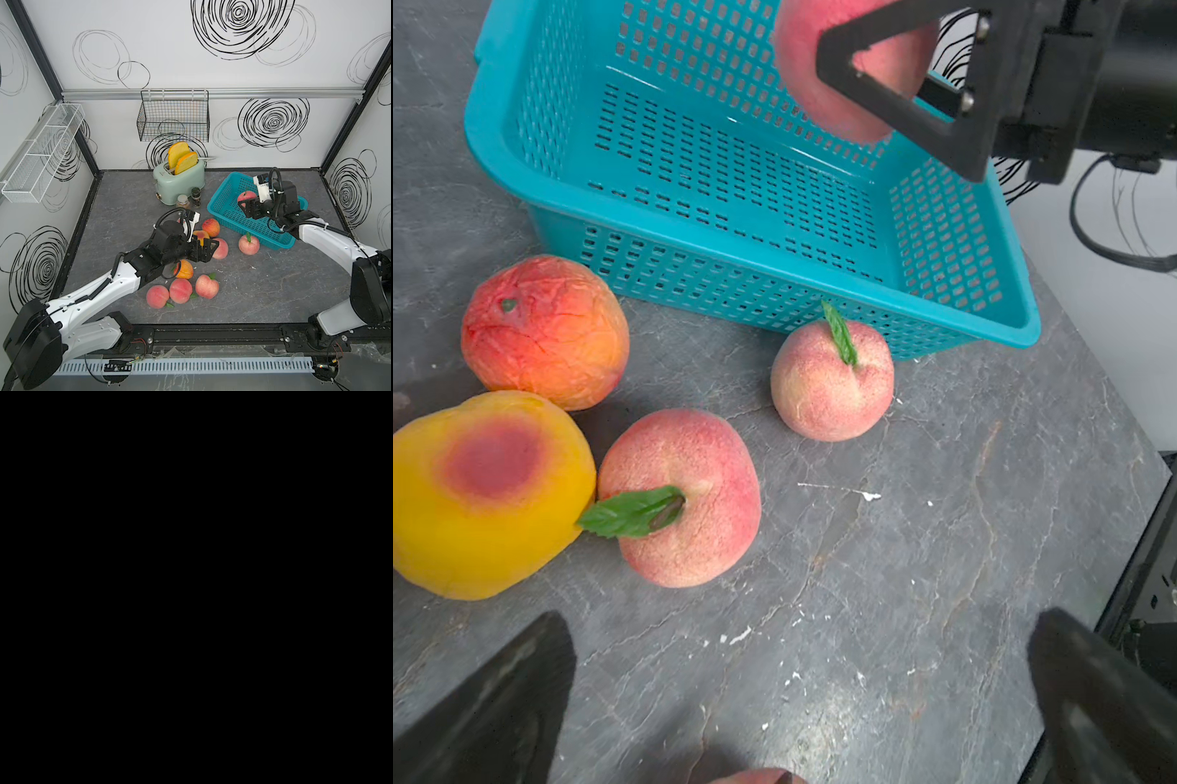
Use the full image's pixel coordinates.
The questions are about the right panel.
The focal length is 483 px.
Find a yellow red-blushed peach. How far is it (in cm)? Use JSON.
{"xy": [478, 498], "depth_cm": 17.2}
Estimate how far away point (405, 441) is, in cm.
17.6
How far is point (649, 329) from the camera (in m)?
0.312
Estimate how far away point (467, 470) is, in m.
0.174
